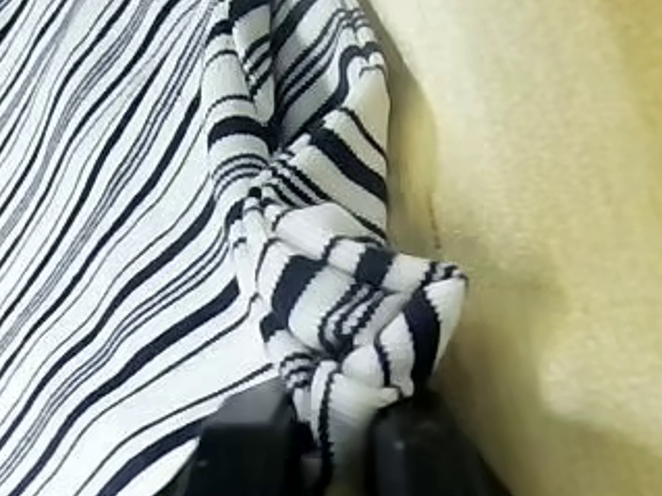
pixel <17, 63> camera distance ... 23.0 cm
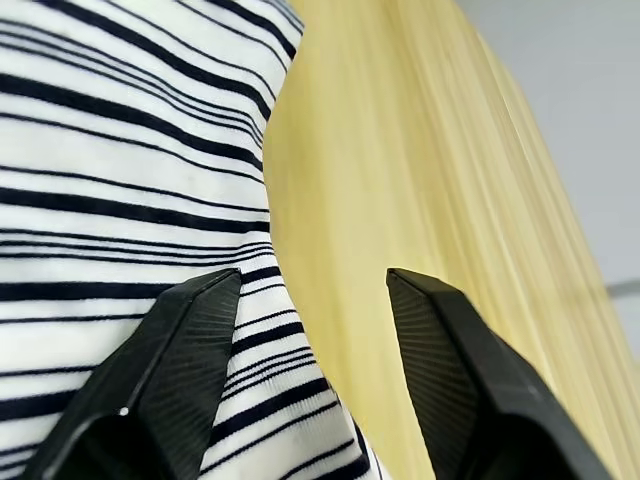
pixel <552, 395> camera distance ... 5.4 cm
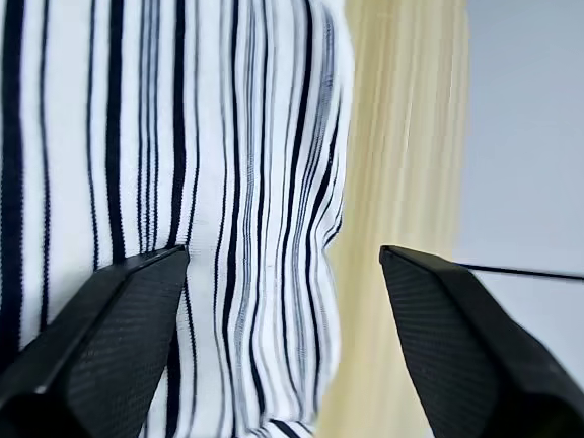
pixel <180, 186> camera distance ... 10.1 cm
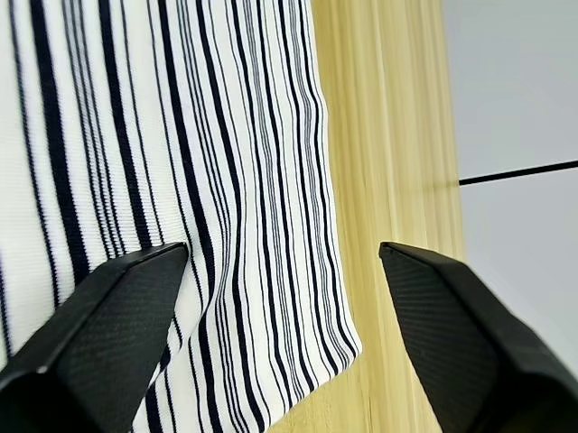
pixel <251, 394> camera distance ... 12.5 cm
